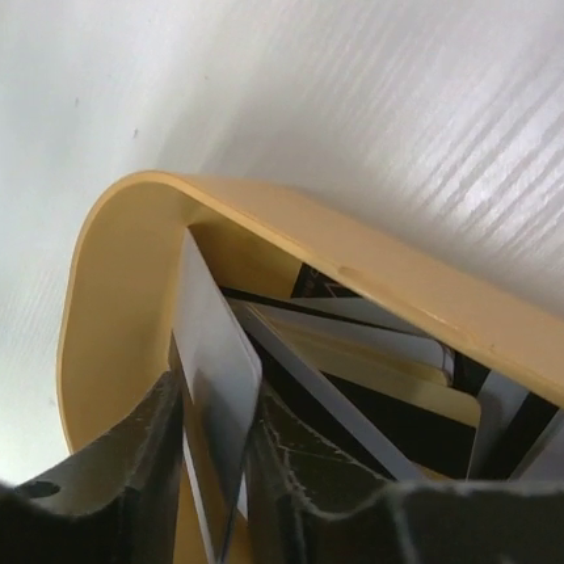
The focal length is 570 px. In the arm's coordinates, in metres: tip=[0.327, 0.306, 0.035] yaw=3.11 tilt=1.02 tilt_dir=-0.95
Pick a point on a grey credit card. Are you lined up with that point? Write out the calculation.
Grey credit card: at (213, 350)
Spot straight below the gripper: (275, 364)
Offset right in the picture ≈ 0.011 m (measured in the arm's xy plane; from this camera angle, the point appears left of the landing spot)
Offset up in the picture ≈ 0.011 m
Picture right, in the arm's axes = (cos(yaw), sin(yaw)) = (cos(3.11), sin(3.11)) = (-1.000, 0.032)
Picture up, in the arm's axes = (-sin(yaw), cos(yaw)) = (-0.032, -1.000)
Move = offset right × picture right + offset up × picture up = 0.011 × (-1.000, 0.032) + 0.011 × (-0.032, -1.000) = (-0.011, -0.011) m
Target = tip + move = (0.327, 0.306) + (-0.011, -0.011) = (0.316, 0.295) m
Length of the move = √((-0.011)² + (-0.011)²) = 0.016 m
Lined up (within 0.02 m)? 0.016 < 0.02, so yes
